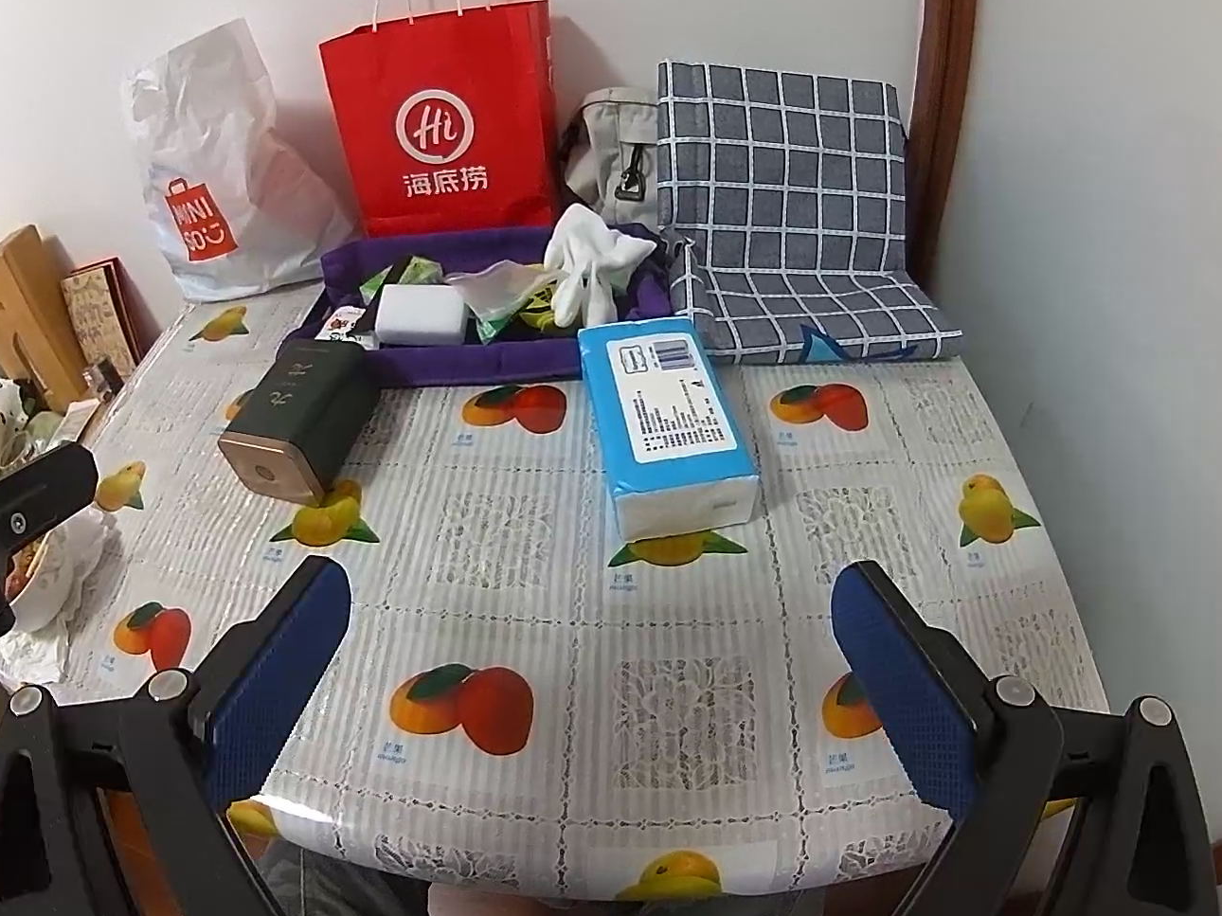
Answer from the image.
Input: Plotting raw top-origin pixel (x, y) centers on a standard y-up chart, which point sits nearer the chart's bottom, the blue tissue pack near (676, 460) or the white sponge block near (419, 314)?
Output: the white sponge block
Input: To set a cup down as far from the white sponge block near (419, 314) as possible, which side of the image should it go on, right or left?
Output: right
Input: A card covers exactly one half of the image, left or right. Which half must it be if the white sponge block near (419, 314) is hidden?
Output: left
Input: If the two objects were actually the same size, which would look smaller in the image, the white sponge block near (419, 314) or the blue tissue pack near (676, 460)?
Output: the white sponge block
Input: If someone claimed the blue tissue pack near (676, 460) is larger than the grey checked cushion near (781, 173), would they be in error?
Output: yes
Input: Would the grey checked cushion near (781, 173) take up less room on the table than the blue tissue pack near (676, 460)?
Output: no
